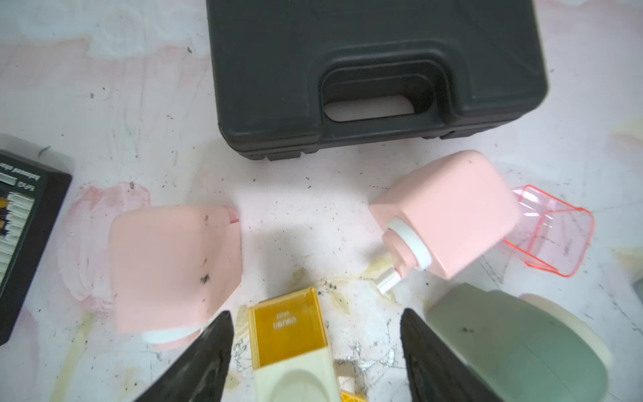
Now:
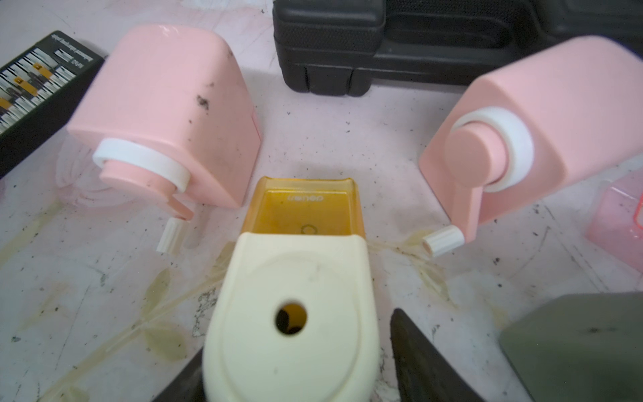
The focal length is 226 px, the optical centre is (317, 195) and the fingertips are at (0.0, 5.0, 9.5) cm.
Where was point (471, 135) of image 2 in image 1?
[392, 244]
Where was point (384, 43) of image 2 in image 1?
[327, 128]
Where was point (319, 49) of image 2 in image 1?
[272, 147]
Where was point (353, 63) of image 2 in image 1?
[303, 147]
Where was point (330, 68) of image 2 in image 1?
[284, 152]
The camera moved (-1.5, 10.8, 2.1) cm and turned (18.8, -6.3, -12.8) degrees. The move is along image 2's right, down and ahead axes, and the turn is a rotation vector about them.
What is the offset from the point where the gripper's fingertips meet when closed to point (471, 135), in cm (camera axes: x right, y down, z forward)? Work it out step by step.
Same point in image 1: (392, 244)
Lens distortion: small
Without the rotation = (392, 244) rotated by (-18.8, 6.3, 12.8) degrees = (410, 358)
Disparity in y = 358 − 135 = 223 px
Pixels from centre = 358 − 195 = 163 px
Depth = (focal length × move down − pixels from centre × move ahead) / disparity = (226 × 10.8 − 163 × 2.1) / 223 = (2440.8 − 342.3) / 223 = 2098.5 / 223 = 9.4 cm
Right of the camera ≈ 6.4 cm
Down from the camera ≈ -2.3 cm
From the fingertips = (right, down, depth) − fingertips = (6.4, -2.3, 9.4) − (0.0, 5.0, 9.5) = (6.4, -7.3, -0.1) cm
Would the fingertips close on that exact spot? no
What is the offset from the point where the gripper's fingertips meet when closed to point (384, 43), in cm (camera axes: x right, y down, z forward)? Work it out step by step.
Same point in image 1: (327, 128)
Lens distortion: small
Without the rotation = (327, 128) rotated by (-18.8, 6.3, 12.8) degrees = (357, 210)
Disparity in y = 210 − 43 = 167 px
Pixels from centre = 210 − 195 = 15 px
Depth = (focal length × move down − pixels from centre × move ahead) / disparity = (226 × 10.8 − 15 × 2.1) / 167 = (2440.8 − 31.5) / 167 = 2409.3 / 167 = 14.4 cm
Right of the camera ≈ 4.3 cm
Down from the camera ≈ -9.1 cm
From the fingertips = (right, down, depth) − fingertips = (4.3, -9.1, 14.4) − (0.0, 5.0, 9.5) = (4.3, -14.1, 4.9) cm
Would the fingertips close on that exact spot? no
